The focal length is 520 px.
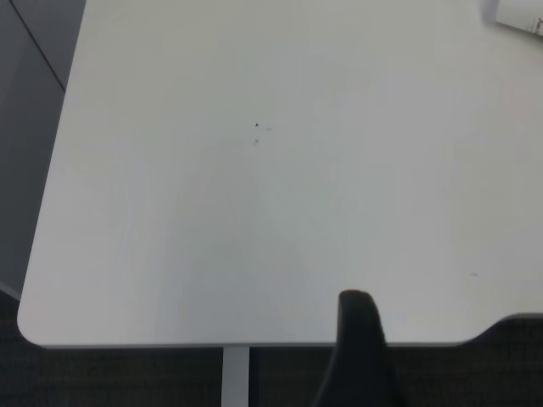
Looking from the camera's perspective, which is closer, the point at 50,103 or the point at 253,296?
the point at 253,296

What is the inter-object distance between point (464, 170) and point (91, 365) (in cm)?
107.7

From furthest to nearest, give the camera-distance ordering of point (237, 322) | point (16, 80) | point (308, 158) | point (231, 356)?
point (231, 356), point (16, 80), point (308, 158), point (237, 322)

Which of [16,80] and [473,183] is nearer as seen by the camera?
[473,183]

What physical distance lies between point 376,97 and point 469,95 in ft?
0.326

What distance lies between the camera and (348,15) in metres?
0.625

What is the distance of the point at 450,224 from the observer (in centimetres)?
49.5

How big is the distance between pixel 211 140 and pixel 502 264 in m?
0.310

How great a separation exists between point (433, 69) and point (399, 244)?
221mm

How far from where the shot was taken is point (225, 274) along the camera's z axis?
1.572 feet

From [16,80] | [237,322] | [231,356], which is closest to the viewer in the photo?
[237,322]

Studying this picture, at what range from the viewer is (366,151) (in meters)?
0.536

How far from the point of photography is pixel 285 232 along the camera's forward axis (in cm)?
49.7

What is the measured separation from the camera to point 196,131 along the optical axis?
556mm

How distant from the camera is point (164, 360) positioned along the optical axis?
4.184 feet

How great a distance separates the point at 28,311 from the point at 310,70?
1.242ft

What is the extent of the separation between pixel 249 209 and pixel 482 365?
0.963 m

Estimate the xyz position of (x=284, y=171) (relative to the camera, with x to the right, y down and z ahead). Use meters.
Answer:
(0.008, -0.039, 0.529)

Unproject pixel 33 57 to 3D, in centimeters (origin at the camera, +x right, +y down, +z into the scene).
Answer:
(-45.4, -28.5, 97.9)

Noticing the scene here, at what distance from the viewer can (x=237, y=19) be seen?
62.9cm

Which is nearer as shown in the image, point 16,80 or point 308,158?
point 308,158

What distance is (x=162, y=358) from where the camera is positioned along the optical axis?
4.192 feet

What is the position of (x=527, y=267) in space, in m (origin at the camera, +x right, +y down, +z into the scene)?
(0.225, 0.052, 0.473)
